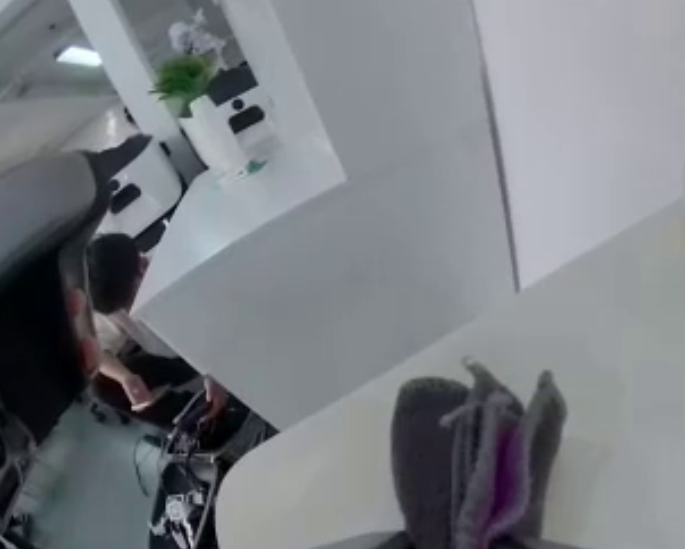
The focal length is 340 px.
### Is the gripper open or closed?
It looks closed or nearly closed.

### ok so the spot @ (463,463) and point (314,87), which one is further away from the camera in this shot
point (314,87)

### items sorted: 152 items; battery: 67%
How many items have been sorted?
152 items

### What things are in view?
A potted plant, a person, white panels, a ceiling light, cables and grey fuzzy gripper fingers.

### Please give distance of the spot @ (463,463) from point (395,246). Use cm. Just the number.
49.7

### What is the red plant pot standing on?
The plant pot is white, not red, and it stands on a white surface.

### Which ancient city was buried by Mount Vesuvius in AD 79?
Pompeii was buried when Mount Vesuvius erupted in AD 79.

### Let me check the distance from point (436,332) to point (488,191). Use cm. Just the number.
29.4

